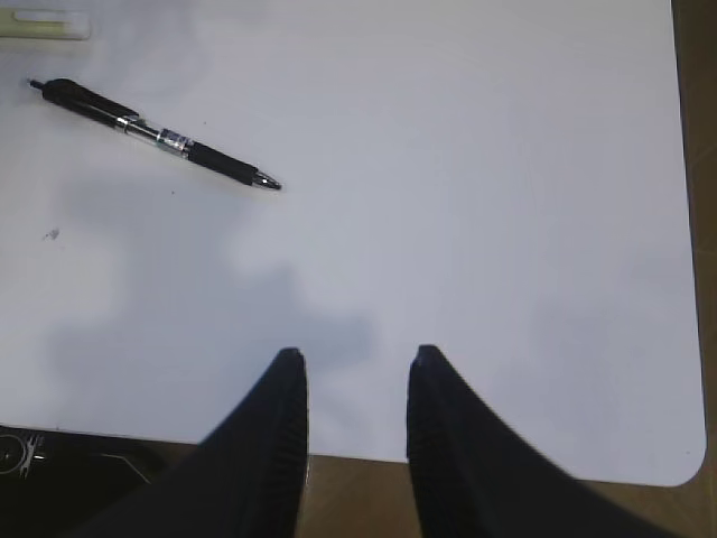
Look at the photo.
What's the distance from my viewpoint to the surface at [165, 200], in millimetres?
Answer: Approximately 309 millimetres.
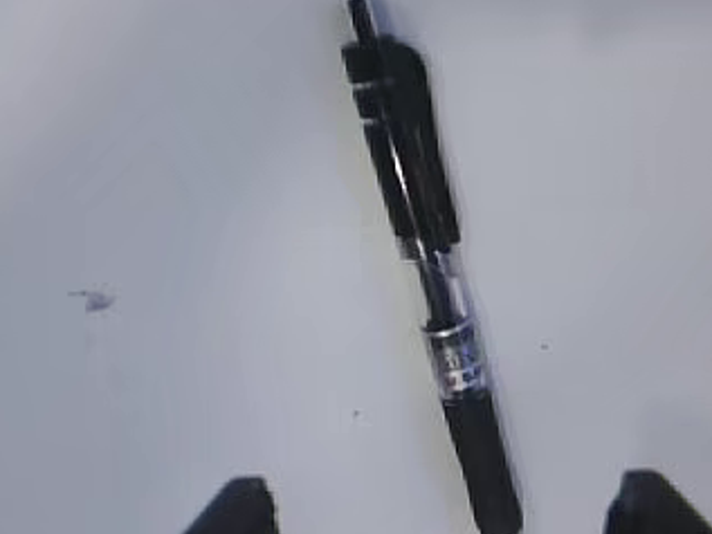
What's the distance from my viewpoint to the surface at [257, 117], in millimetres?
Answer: Approximately 236 millimetres.
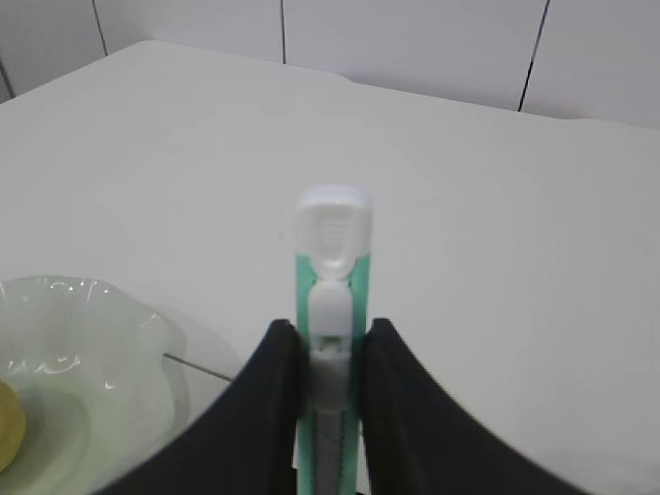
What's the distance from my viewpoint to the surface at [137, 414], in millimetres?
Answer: Approximately 338 millimetres.
